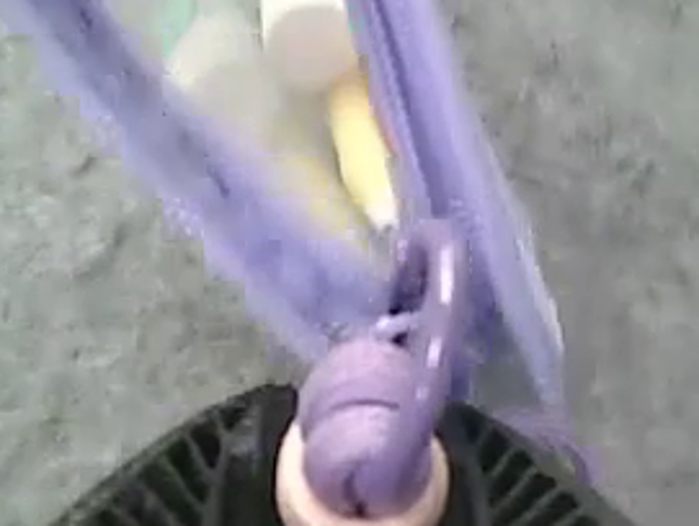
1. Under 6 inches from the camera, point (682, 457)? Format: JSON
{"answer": false}
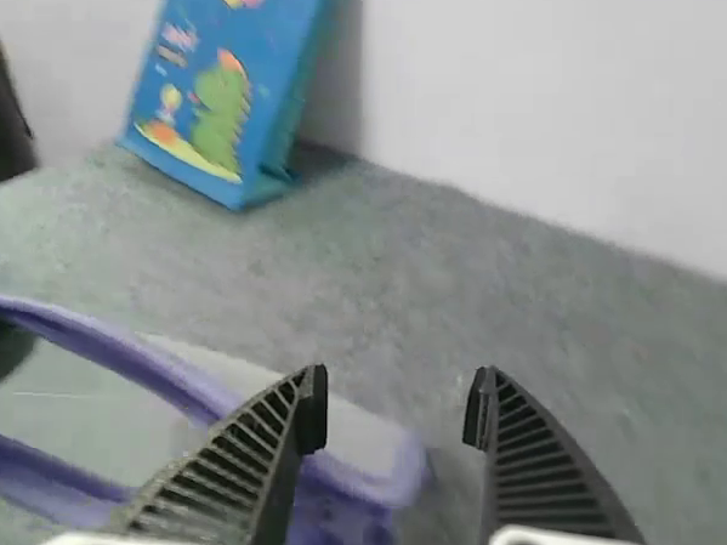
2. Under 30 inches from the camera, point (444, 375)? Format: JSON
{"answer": true}
